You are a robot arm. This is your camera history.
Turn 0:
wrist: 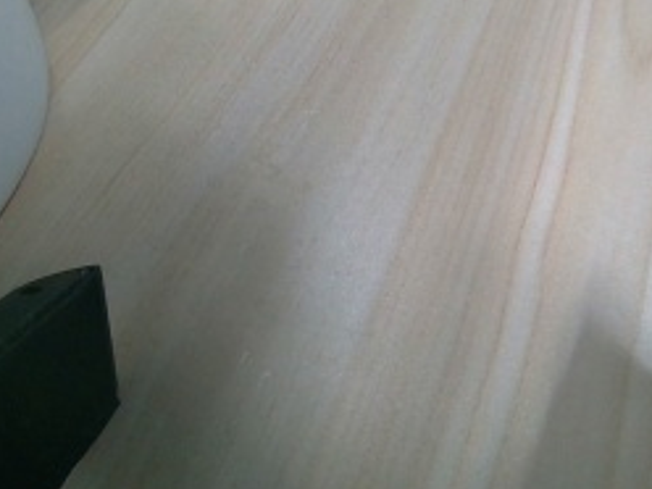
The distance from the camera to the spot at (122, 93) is 13 cm.
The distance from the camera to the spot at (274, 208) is 11 cm.
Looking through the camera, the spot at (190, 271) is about 11 cm away.
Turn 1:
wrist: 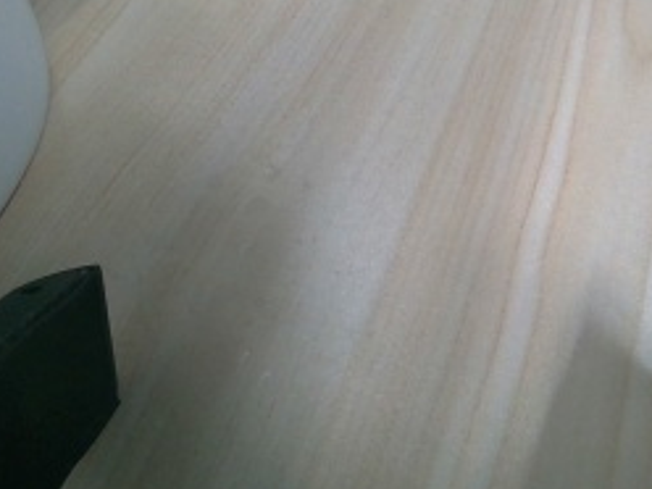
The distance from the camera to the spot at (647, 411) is 9 cm.
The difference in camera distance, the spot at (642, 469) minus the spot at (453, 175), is -3 cm.
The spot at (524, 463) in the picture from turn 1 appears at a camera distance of 9 cm.
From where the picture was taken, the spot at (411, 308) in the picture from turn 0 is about 10 cm away.
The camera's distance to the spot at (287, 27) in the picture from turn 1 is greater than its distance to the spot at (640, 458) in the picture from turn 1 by 4 cm.
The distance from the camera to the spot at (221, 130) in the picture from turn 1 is 12 cm.
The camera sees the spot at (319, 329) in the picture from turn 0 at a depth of 10 cm.
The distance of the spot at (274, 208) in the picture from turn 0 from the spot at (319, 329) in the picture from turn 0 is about 3 cm.
